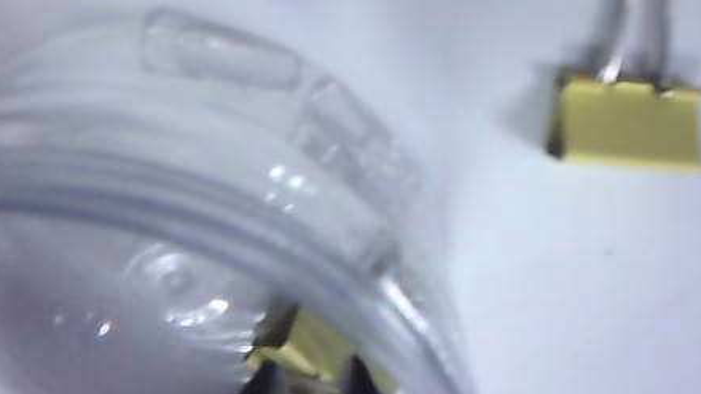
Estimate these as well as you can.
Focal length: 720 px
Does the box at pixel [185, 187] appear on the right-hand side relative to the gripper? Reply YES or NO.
NO.
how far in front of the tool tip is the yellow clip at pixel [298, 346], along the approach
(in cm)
3.2 cm from the fingertips.
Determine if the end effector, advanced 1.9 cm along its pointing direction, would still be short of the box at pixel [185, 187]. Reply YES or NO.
YES.
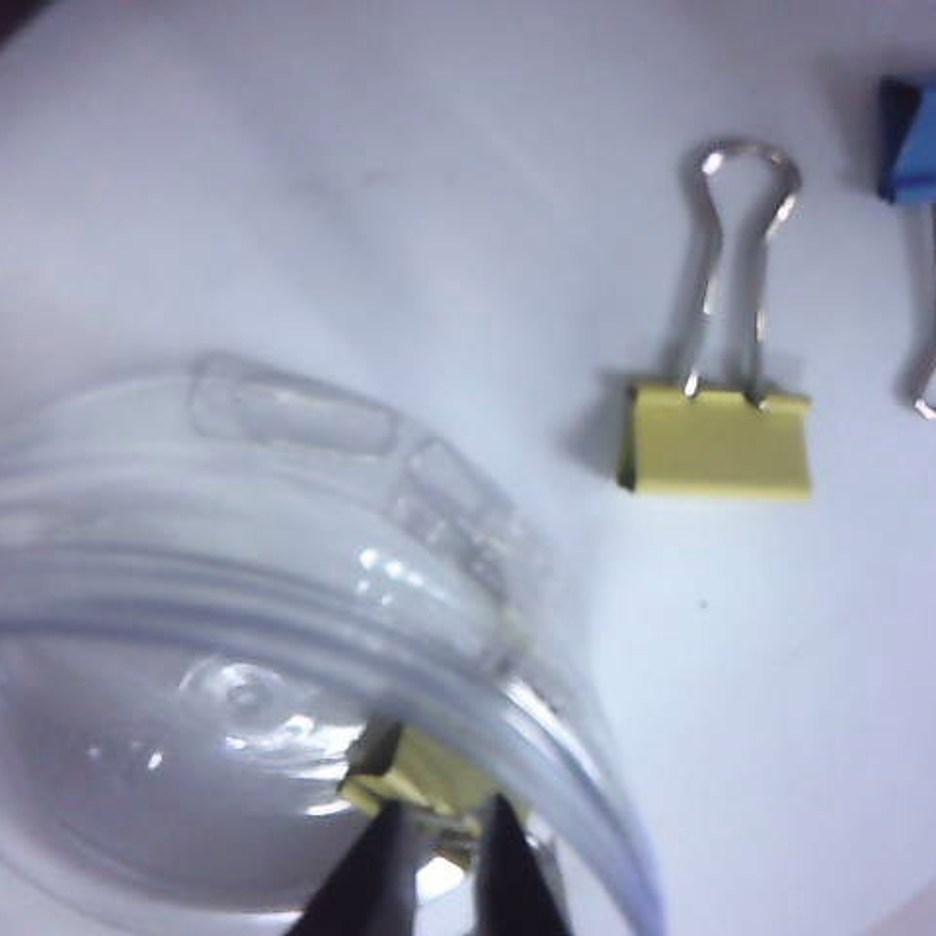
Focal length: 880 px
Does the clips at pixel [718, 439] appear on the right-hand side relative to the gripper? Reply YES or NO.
YES.
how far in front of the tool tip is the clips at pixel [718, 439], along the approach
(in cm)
4.6 cm from the fingertips.
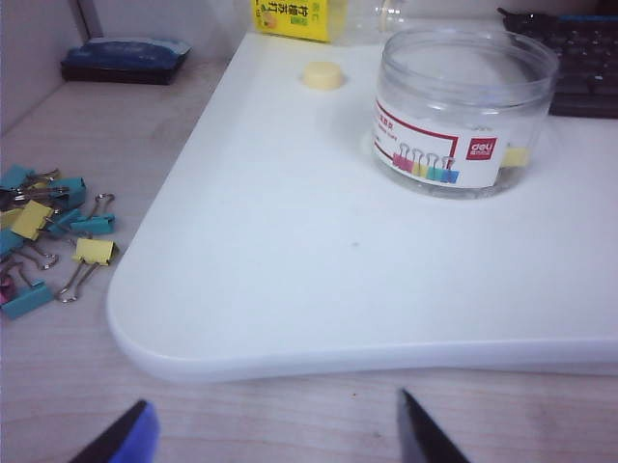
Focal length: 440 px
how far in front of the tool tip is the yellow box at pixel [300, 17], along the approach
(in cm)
42.1 cm from the fingertips.
